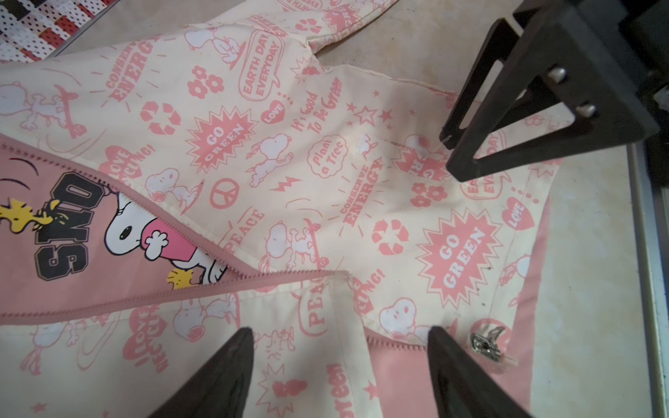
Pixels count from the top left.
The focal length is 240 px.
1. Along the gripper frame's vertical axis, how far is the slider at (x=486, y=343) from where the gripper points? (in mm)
63 mm down.
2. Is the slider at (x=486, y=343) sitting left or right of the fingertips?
Right.
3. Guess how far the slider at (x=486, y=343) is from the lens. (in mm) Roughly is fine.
161 mm.
